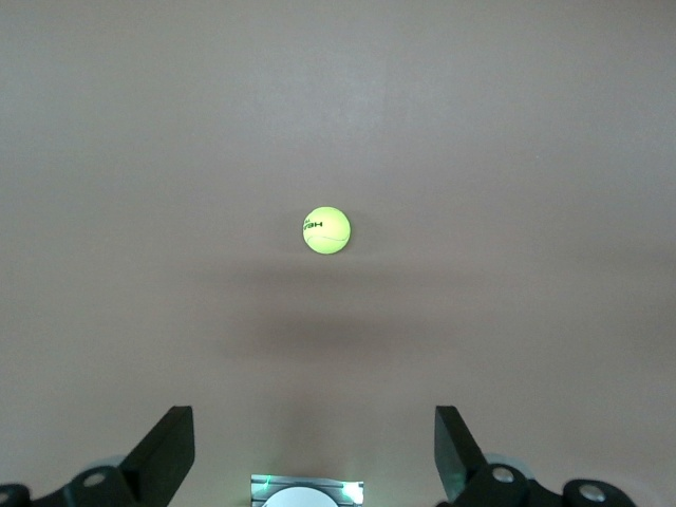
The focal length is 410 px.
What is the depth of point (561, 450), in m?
0.672
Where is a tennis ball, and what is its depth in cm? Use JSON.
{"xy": [327, 224], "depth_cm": 54.7}
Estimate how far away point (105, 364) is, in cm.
65.7
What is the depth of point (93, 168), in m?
0.591
